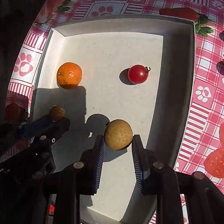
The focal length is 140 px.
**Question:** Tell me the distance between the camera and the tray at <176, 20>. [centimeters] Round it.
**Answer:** 12

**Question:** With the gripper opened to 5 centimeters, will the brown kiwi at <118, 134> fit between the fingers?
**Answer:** Yes.

